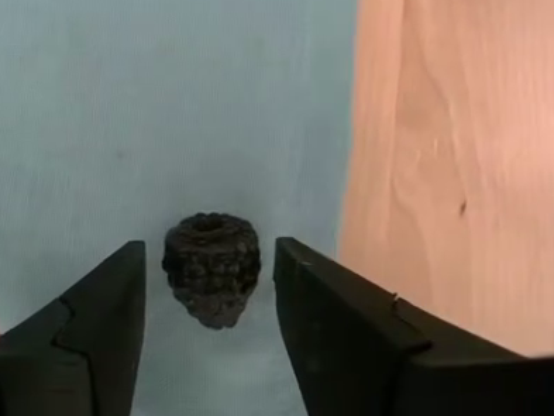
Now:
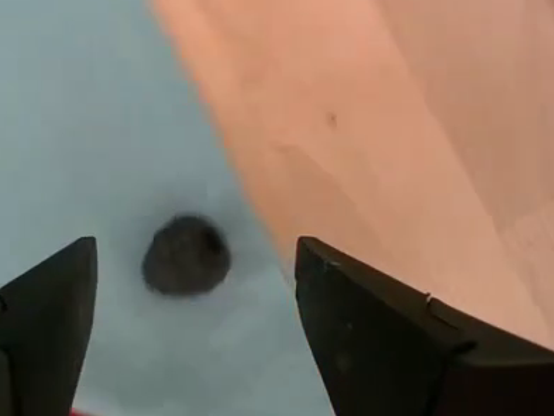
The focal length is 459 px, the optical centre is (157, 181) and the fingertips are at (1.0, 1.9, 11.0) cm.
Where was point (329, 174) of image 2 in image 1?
[426, 258]
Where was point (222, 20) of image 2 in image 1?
[416, 43]
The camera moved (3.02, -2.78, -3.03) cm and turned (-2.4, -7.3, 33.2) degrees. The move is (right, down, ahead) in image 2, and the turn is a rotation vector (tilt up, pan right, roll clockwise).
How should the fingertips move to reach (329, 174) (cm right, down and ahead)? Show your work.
Match in image 1: (426, 258)
Lens distortion: small
Without the rotation = (426, 258) rotated by (2.4, 7.3, -33.2) degrees = (501, 54)
Disparity in x = 501 − 329 = 172 px
Pixels from centre = 501 − 157 = 344 px
Depth = (focal length × move right − pixels from centre × move ahead) / disparity = (459 × 3.02 − 344 × (-3.03)) / 172 = (1386.18 − (-1042.32)) / 172 = 2428.5 / 172 = 14.1 cm
Right of the camera = (x − centre x) × depth / focal length = (329 − 157) × 14.1 / 459 = 5.3 cm
Down from the camera = (y − centre y) × depth / focal length = (174 − 181) × 14.1 / 459 = -0.2 cm
Offset = (right, down, depth) − fingertips = (5.3, -0.2, 14.1) − (1.0, 1.9, 11.0) = (4.3, -2.1, 3.1) cm
Is that point where the fingertips would close? no
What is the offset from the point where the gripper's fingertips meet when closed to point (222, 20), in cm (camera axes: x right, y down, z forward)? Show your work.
Match in image 1: (416, 43)
Lens distortion: small
Without the rotation = (416, 43) rotated by (2.4, 7.3, -33.2) degrees = (363, -136)
Disparity in y = -136 − 20 = -156 px
Pixels from centre = -136 − 181 = -317 px
Depth = (focal length × move down − pixels from centre × move ahead) / disparity = (459 × (-2.78) − (-317) × (-3.03)) / (-156) = (-1276.02 − 960.51) / (-156) = -2236.53 / (-156) = 14.3 cm
Right of the camera = (x − centre x) × depth / focal length = (222 − 157) × 14.3 / 459 = 2.0 cm
Down from the camera = (y − centre y) × depth / focal length = (20 − 181) × 14.3 / 459 = -5.0 cm
Offset = (right, down, depth) − fingertips = (2.0, -5.0, 14.3) − (1.0, 1.9, 11.0) = (1.0, -6.9, 3.3) cm
Is that point where the fingertips would close? no
